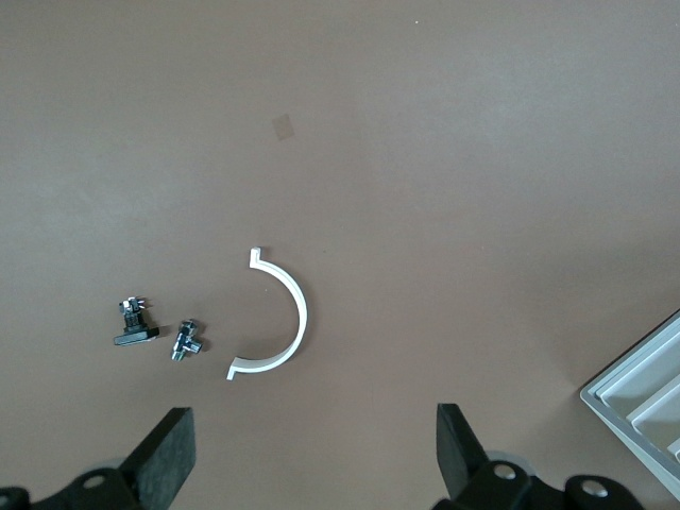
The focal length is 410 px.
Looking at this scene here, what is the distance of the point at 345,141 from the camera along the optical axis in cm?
53.9

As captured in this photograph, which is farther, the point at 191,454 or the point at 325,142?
the point at 325,142

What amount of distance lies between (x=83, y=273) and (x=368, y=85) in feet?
1.545

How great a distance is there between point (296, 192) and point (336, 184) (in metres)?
0.054

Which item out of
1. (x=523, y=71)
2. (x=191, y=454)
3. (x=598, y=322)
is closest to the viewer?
(x=191, y=454)

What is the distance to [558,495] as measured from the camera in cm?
10.2

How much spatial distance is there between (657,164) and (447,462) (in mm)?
579

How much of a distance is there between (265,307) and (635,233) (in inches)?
20.23

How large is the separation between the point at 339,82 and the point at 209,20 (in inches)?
7.17

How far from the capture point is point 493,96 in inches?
20.66

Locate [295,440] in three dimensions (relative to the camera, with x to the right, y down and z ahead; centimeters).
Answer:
(-7.1, 26.9, 61.1)

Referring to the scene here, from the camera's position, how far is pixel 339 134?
21.18 inches

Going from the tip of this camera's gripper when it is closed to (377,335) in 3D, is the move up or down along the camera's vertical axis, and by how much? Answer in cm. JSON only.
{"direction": "down", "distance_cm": 4.4}

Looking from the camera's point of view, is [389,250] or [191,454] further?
[389,250]

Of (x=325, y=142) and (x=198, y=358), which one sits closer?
(x=325, y=142)

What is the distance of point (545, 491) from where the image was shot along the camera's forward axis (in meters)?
0.104

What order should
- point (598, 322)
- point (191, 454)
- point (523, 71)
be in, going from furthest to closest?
1. point (598, 322)
2. point (523, 71)
3. point (191, 454)

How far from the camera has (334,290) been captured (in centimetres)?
57.2

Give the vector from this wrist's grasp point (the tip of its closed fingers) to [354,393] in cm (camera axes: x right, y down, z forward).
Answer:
(2.6, 13.2, 43.3)

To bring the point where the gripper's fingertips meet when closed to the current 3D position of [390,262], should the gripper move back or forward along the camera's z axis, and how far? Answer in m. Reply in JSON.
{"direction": "forward", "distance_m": 0.400}

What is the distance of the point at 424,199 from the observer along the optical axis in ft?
1.800

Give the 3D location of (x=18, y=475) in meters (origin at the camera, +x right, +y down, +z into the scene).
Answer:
(-0.501, 0.333, 0.633)

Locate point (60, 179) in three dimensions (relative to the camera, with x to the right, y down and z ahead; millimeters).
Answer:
(-388, -110, 558)

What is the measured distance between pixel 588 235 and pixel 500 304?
0.147 meters

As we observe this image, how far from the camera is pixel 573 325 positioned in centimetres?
57.1

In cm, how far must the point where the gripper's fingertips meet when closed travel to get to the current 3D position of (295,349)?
41.2

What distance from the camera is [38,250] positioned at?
57.5 centimetres
